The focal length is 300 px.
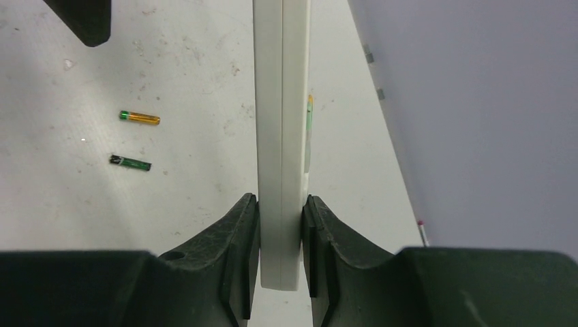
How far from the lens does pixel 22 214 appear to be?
0.918 ft

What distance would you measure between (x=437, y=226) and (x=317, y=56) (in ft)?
1.690

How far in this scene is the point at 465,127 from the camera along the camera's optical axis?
60.8 cm

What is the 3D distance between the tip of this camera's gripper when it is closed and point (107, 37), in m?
0.125

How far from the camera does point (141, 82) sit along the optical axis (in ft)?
1.182

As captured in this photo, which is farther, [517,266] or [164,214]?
[164,214]

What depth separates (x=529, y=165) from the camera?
54.6 cm

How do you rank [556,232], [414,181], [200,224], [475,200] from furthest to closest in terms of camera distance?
[414,181] → [475,200] → [556,232] → [200,224]

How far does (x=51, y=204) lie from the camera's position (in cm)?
29.4

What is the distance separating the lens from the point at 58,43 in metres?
0.311

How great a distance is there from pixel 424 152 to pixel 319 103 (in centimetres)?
31.1

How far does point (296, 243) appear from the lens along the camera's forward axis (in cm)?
13.5

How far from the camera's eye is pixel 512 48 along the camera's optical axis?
19.84 inches

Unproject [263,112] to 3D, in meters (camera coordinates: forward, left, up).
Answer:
(0.111, 0.009, 0.019)

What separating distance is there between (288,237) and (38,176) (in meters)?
0.293

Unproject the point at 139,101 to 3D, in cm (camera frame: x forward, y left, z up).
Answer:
(35.7, 17.9, 7.4)

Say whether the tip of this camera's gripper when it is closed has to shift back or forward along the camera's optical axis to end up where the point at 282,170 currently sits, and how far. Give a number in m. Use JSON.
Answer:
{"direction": "back", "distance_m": 0.029}

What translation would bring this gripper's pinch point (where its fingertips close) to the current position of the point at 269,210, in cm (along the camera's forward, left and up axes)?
(-2.2, 0.4, -0.2)

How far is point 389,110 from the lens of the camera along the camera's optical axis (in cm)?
71.7

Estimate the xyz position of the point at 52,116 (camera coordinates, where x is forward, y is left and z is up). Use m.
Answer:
(0.302, 0.243, 0.048)

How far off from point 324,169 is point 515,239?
0.440 meters

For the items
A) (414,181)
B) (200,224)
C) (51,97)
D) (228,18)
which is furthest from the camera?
(414,181)

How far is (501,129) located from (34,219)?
2.369 feet

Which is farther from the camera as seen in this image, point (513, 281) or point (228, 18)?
point (228, 18)

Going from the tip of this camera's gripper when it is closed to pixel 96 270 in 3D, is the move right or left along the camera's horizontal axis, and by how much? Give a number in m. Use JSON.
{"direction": "left", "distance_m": 0.018}

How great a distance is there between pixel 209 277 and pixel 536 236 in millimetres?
744

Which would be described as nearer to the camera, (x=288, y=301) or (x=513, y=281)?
(x=513, y=281)
